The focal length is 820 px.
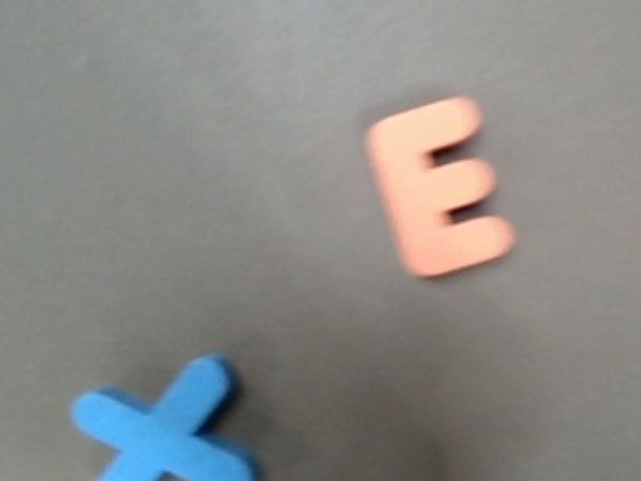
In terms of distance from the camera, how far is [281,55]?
0.167 metres

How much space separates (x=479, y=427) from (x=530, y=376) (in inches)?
0.58

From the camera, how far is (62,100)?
174 millimetres

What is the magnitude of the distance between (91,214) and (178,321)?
0.028 metres

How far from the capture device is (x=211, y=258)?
0.562 feet

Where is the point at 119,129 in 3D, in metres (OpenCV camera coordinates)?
(-0.040, -0.022, 0.173)

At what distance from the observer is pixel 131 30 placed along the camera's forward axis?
0.563 ft

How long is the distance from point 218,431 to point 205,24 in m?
0.083

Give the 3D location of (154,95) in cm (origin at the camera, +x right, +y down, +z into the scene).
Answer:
(-3.2, -2.9, 17.1)

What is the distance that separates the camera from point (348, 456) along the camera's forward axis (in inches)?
6.65

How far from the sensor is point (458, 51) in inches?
6.36

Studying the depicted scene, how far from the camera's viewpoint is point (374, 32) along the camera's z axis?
0.164 m

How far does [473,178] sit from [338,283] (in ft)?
0.115

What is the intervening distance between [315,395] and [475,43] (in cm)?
7.8

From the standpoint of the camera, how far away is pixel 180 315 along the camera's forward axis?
173mm

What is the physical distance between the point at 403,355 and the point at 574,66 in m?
0.067

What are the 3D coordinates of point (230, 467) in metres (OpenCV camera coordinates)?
(-0.018, 0.045, 0.166)

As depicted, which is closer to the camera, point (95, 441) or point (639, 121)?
point (639, 121)

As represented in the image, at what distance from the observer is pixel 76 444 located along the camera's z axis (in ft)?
0.583
